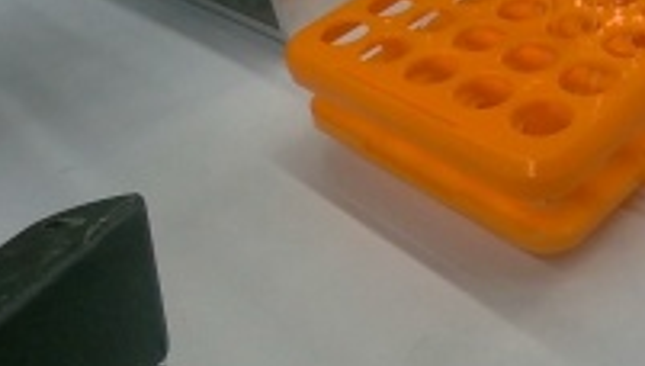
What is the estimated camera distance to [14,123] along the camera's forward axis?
364mm

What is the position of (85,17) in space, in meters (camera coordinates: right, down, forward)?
(-0.131, -0.093, 0.435)

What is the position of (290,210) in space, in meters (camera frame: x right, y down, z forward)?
(-0.010, 0.010, 0.266)

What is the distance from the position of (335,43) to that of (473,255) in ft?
0.313

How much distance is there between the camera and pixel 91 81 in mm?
377

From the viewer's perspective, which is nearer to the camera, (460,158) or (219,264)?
(460,158)

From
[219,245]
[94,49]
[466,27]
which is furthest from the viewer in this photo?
[94,49]

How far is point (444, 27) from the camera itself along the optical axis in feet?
0.818

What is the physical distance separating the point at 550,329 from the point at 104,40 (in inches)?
11.96

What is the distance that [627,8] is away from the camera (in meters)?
0.222

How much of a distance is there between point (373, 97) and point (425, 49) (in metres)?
0.026

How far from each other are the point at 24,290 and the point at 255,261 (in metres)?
0.181

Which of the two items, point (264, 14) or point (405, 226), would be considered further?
point (264, 14)

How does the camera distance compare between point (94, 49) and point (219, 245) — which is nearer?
point (219, 245)

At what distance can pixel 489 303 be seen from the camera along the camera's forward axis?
20.9cm

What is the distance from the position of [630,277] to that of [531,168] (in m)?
0.054

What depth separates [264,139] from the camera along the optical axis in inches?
11.96

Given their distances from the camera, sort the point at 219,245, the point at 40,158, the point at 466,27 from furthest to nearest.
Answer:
the point at 40,158
the point at 219,245
the point at 466,27

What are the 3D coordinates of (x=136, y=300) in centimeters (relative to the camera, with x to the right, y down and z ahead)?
(-2.1, 1.4, 8.4)

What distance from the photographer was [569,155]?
7.14 inches

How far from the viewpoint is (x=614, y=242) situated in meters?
0.213

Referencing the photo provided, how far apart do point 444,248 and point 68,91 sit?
22.7 centimetres

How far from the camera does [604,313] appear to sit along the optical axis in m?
0.194
